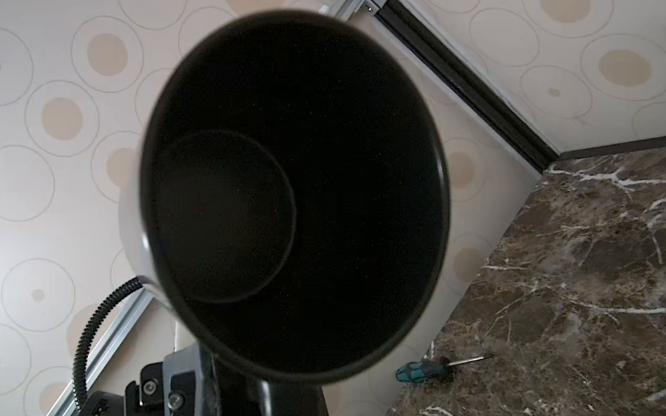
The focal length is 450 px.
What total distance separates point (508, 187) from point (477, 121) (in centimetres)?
12.3

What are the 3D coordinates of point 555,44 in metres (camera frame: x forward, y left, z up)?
(0.659, -0.290, 0.200)

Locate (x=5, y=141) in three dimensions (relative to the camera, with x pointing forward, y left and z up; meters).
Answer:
(0.613, 0.484, 0.091)

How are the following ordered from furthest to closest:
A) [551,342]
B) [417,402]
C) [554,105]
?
1. [554,105]
2. [417,402]
3. [551,342]

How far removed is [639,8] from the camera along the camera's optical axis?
21.79 inches

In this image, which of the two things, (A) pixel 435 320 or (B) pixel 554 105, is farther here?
(A) pixel 435 320

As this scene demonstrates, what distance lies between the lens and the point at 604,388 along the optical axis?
0.470m

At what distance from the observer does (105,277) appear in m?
0.650

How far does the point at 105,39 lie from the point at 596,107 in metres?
0.723

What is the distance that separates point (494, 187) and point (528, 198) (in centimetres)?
7.2

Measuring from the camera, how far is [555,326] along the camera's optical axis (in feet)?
1.864

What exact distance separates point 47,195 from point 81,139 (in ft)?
0.307

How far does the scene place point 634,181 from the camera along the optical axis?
62.9 cm

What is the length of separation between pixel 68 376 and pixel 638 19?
0.865 meters

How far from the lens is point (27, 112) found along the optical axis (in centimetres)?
62.3

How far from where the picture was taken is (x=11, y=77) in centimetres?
61.8

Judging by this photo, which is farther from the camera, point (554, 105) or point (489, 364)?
point (554, 105)

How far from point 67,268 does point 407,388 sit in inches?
21.99

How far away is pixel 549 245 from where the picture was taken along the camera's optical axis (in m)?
0.672

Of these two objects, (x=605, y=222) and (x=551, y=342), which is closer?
(x=551, y=342)

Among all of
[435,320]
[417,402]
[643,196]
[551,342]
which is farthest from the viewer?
[435,320]

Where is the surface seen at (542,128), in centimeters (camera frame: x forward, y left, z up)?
(81.3, -34.3, 11.9)

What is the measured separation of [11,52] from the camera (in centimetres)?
61.9
